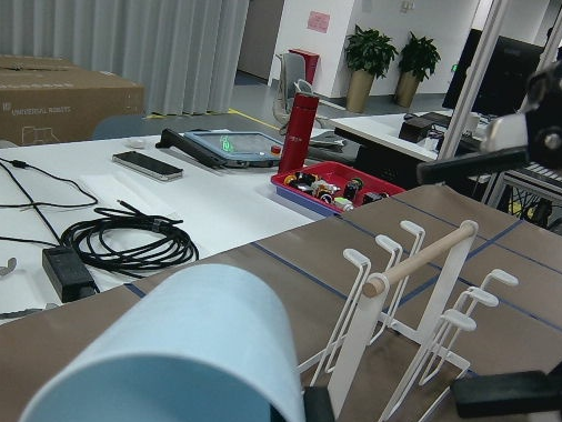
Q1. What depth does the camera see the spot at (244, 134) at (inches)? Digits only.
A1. 61.4

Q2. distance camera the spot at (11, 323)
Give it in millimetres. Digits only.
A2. 532

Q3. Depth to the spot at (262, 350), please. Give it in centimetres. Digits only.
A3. 12.7

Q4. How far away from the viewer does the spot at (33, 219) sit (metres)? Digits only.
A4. 0.896

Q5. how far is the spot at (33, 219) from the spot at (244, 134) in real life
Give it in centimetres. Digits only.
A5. 77.8

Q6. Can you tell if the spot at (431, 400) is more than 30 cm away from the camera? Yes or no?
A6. yes

